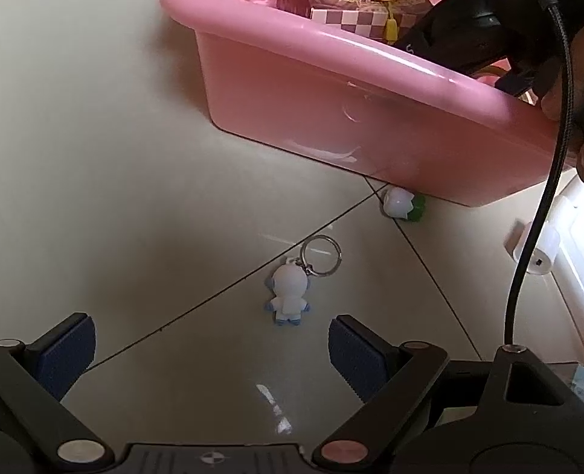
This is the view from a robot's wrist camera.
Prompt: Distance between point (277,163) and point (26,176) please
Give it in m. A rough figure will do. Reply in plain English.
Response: ~0.19 meters

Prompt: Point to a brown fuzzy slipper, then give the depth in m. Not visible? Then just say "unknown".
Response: unknown

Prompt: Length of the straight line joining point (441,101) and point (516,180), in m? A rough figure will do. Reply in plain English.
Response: The distance is about 0.12 meters.

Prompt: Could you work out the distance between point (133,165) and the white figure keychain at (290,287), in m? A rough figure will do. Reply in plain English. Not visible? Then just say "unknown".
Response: Around 0.14 meters, point to point.

